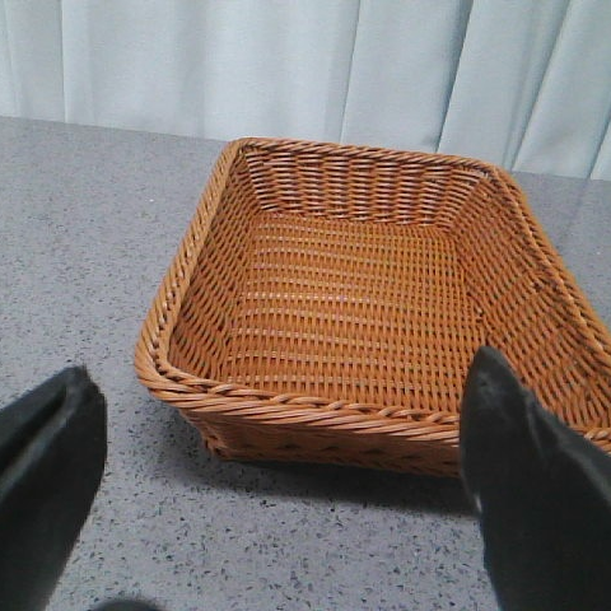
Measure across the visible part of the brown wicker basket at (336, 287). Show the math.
Physical span ~ 24.1 cm
Edges: (159, 291), (603, 325)
Span in the image = sqrt((603 - 159)**2 + (325 - 291)**2) = 445 px
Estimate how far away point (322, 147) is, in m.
0.55
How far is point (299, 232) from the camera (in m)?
0.53
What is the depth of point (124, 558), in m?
0.27
